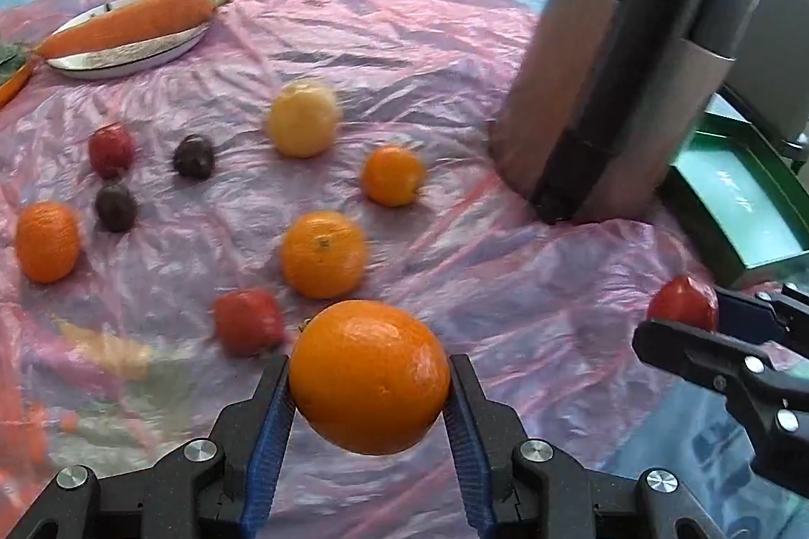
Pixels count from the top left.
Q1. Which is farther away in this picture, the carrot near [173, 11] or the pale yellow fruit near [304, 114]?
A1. The carrot

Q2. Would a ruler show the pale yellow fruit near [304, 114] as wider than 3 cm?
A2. Yes

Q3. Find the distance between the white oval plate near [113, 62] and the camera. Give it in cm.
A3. ~33.0 cm

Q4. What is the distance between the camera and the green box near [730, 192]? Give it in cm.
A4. ~34.5 cm

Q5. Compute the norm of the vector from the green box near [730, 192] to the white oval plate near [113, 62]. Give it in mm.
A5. ~629 mm

